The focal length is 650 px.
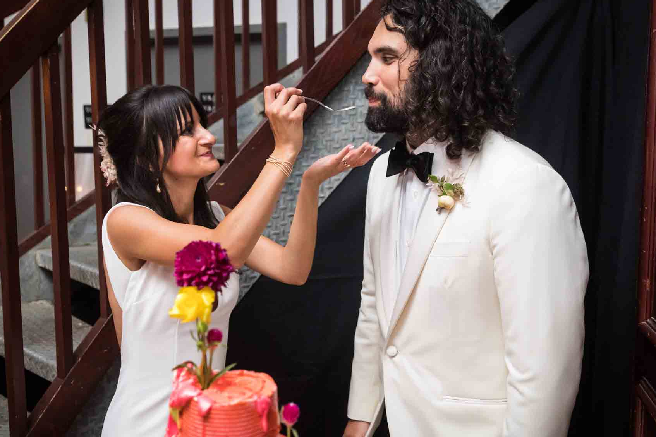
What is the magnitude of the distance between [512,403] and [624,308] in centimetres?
85

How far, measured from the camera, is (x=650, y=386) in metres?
1.53

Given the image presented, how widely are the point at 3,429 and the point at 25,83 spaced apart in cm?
355

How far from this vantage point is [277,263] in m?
1.67

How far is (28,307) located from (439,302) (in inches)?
74.2

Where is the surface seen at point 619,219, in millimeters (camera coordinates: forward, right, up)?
(2165, 968, -3)

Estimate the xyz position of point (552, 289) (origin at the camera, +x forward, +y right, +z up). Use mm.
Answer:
(1324, 457, -145)

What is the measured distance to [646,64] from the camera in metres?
1.95

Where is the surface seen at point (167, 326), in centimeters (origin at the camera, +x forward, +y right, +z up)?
(144, -36, -24)

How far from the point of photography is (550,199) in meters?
1.35

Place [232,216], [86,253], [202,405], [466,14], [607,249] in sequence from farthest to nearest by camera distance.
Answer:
[86,253] → [607,249] → [466,14] → [232,216] → [202,405]

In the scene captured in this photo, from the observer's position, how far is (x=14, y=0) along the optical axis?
3.15m

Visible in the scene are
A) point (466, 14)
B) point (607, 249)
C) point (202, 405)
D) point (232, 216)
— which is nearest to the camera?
point (202, 405)

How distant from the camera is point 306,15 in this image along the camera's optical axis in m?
2.04

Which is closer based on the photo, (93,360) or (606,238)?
(93,360)

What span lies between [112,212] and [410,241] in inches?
27.5

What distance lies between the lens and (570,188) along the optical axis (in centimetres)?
220

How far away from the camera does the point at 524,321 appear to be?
133 centimetres

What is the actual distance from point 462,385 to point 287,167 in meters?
0.63

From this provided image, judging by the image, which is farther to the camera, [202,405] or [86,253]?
[86,253]

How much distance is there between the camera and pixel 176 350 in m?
1.44

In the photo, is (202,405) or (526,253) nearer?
(202,405)

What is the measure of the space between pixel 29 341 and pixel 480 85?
1.71 metres
